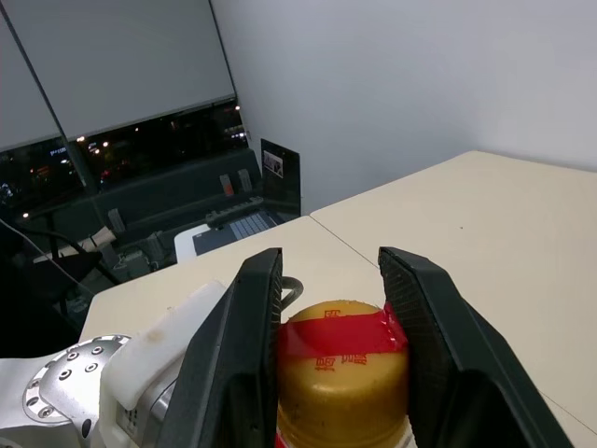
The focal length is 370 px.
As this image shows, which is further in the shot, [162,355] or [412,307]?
[162,355]

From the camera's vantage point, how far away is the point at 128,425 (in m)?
0.107

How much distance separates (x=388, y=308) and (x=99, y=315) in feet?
1.935

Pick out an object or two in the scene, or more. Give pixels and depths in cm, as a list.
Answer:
- yellow cap [340, 369]: 7.1 cm

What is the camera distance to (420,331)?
6.8 cm

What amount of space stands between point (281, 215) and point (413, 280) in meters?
0.859

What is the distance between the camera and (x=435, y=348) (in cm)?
6.2

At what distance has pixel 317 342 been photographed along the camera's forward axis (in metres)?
0.078

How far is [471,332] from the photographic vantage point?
0.062 metres

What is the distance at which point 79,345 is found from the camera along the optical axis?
199 mm

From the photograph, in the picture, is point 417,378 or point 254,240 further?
point 254,240

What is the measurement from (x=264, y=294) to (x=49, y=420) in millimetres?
154

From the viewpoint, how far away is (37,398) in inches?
6.58

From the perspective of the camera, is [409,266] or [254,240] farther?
[254,240]

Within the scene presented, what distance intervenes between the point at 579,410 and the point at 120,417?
296 mm

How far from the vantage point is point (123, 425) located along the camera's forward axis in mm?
109

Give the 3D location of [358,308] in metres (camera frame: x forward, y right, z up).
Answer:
(0.086, 0.015, -0.020)

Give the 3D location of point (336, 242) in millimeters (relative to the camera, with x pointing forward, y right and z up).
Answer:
(561, 64, -27)
